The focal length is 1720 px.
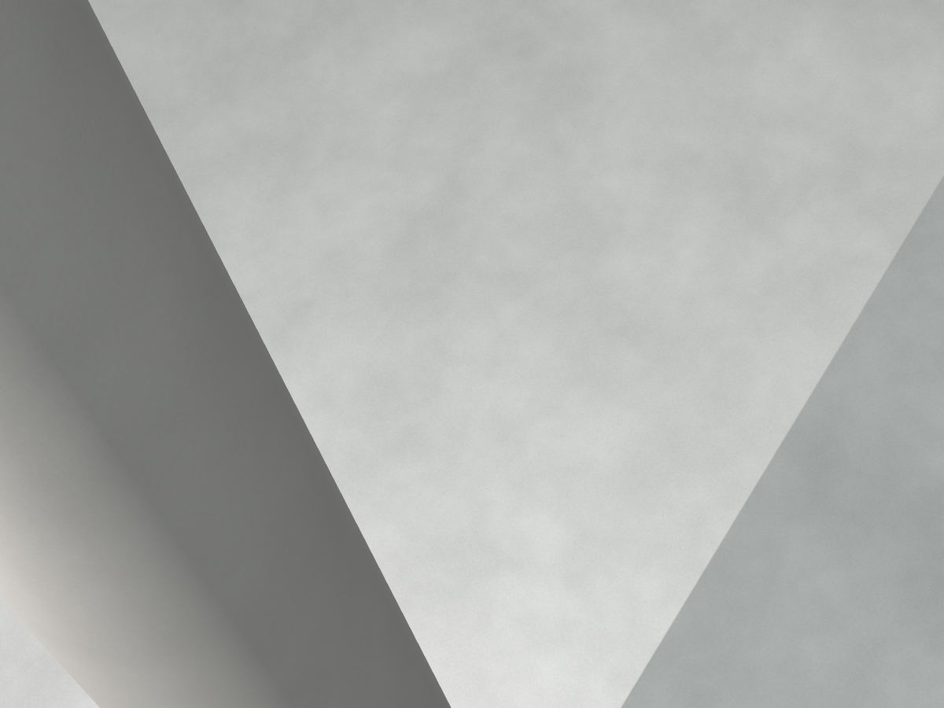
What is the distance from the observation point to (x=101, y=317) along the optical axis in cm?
25.2

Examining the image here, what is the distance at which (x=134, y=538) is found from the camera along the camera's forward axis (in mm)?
287

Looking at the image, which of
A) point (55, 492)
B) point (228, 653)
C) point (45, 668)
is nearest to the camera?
point (55, 492)

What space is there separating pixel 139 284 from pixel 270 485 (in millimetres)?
64

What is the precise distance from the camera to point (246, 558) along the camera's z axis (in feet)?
1.016

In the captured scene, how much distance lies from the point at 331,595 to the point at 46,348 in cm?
11.1

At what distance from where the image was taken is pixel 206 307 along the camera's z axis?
278 mm

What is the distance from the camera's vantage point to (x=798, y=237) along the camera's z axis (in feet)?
2.586

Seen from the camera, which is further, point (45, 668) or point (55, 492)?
point (45, 668)

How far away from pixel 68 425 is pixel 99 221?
1.38 inches

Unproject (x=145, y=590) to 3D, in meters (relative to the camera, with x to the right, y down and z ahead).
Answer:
(-0.057, 0.041, 0.298)

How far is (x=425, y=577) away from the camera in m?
0.758

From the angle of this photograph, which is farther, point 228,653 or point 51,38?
point 228,653

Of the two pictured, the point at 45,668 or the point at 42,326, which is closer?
the point at 42,326

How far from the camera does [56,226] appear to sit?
0.237 metres

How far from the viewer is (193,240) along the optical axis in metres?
0.275

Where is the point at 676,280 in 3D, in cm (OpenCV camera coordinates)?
(9.4, -3.4, 79.3)

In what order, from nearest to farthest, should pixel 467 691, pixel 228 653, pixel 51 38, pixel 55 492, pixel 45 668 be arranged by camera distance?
pixel 51 38 < pixel 55 492 < pixel 228 653 < pixel 467 691 < pixel 45 668

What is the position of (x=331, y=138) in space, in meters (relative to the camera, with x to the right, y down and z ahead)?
(-0.072, -0.110, 0.878)

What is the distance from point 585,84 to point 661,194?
3.05 inches

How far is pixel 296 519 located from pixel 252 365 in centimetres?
3.8

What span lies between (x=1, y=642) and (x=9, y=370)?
1.912ft

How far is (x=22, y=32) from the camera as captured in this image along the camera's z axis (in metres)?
0.220
